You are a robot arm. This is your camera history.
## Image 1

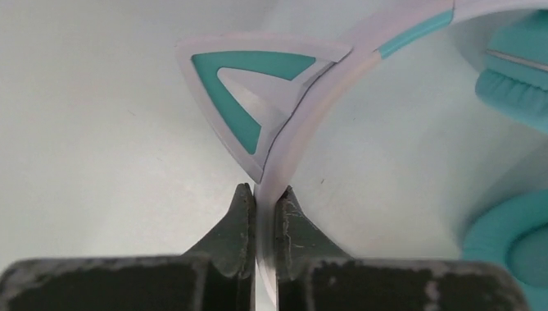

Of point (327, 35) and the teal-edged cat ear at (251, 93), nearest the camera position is the teal-edged cat ear at (251, 93).
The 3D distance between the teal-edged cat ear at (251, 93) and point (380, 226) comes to 12.6 centimeters.
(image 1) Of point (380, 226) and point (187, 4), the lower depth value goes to point (187, 4).
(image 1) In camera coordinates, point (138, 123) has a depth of 16.9 centimeters.
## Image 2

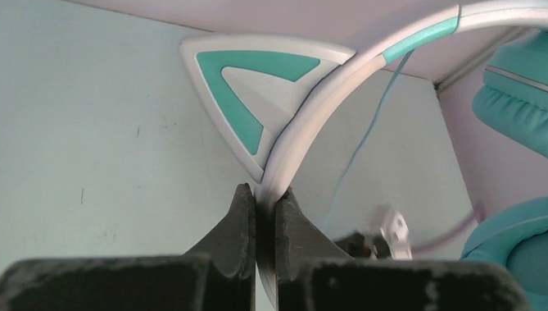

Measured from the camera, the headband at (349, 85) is 10.9 centimeters away.
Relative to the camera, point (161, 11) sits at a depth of 72.0 centimeters.
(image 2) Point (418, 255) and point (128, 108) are 65.4 centimeters apart.
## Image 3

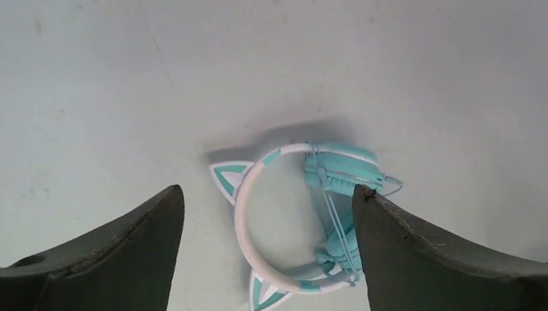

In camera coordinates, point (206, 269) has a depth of 40.1 centimeters.
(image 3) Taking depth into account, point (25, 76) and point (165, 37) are 15.7 centimeters apart.
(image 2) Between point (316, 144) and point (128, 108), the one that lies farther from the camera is point (316, 144).
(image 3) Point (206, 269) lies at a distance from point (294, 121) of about 20.6 centimeters.
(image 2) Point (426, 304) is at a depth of 3.2 centimeters.
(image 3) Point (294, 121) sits 44.5 centimeters from the camera.
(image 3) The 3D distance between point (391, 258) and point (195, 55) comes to 38.1 centimeters.
